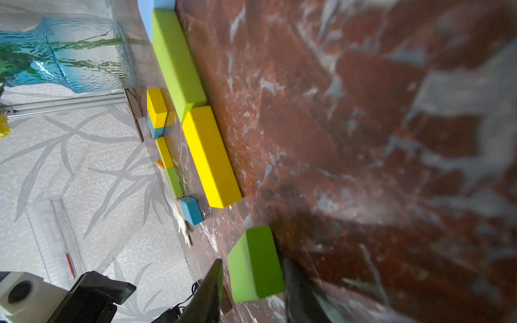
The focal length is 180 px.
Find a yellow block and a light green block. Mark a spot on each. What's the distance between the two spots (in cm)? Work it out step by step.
Yellow block: pixel (210, 158), depth: about 11.1 cm
Light green block: pixel (169, 43), depth: about 11.2 cm
Gap in the image plane: about 7.1 cm
Depth gap = 11.2 - 11.1 = 0.1 cm
Straight-line distance = sqrt(gap in the image plane^2 + depth gap^2) = sqrt(7.1^2 + 0.1^2) = 7.1 cm
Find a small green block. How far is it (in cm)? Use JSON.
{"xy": [171, 171], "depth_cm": 31.3}
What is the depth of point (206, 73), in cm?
10.9
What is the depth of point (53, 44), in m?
0.315
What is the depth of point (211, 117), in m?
0.115
